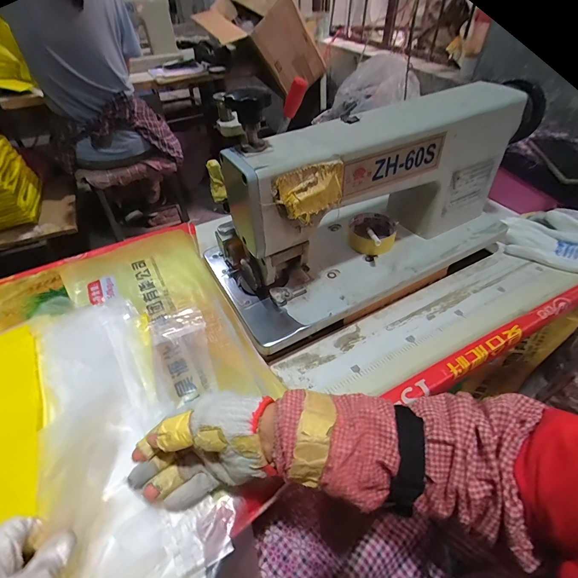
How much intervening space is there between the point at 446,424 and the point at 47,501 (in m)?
0.36

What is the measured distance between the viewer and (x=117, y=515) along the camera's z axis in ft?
0.99

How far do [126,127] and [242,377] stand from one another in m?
1.31

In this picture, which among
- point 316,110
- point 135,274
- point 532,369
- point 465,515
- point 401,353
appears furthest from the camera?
point 316,110

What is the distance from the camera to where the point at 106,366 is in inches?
16.39

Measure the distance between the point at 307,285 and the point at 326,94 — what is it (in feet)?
5.86

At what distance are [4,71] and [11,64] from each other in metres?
0.04

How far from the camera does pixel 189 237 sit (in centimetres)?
65.5

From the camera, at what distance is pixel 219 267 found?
1.784 feet

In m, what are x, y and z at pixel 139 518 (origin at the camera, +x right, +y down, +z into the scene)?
(-0.138, 0.211, 0.304)

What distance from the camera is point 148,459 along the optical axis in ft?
1.02

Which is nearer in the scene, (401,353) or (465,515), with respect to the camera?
(465,515)

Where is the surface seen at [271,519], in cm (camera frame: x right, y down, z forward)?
(-2.3, 30.1, 43.2)

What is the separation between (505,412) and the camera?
27.3cm

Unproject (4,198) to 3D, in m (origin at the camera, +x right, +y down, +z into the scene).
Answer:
(-1.179, -0.376, 1.372)

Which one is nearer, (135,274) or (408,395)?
(408,395)

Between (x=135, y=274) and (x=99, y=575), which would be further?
(x=135, y=274)

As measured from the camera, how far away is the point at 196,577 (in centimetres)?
28.8

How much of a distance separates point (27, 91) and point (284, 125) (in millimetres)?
1709

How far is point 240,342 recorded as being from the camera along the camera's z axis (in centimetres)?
45.6

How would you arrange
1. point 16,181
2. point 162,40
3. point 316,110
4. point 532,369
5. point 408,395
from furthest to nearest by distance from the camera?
point 316,110
point 162,40
point 16,181
point 532,369
point 408,395

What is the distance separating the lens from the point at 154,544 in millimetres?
293

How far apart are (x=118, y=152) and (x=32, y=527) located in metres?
1.44
